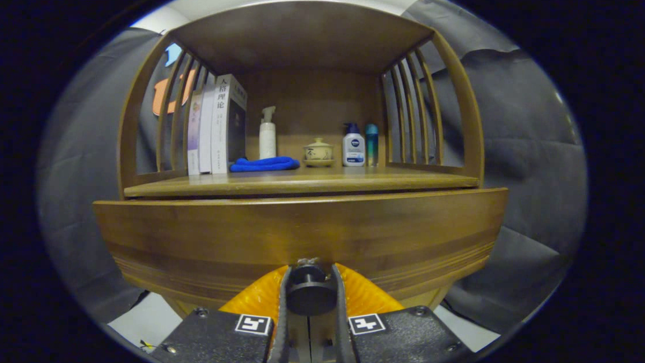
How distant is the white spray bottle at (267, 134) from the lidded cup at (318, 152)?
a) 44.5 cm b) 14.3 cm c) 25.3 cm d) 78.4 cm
b) 14.3 cm
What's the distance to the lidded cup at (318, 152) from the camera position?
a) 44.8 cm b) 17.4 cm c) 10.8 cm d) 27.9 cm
a) 44.8 cm
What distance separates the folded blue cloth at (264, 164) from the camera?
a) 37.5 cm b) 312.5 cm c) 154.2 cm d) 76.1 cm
a) 37.5 cm
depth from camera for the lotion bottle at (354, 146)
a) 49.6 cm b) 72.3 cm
a) 49.6 cm
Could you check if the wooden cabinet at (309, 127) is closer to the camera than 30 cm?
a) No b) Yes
a) No
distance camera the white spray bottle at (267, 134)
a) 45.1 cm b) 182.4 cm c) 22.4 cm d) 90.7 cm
a) 45.1 cm
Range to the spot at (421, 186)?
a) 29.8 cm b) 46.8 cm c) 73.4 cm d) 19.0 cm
d) 19.0 cm
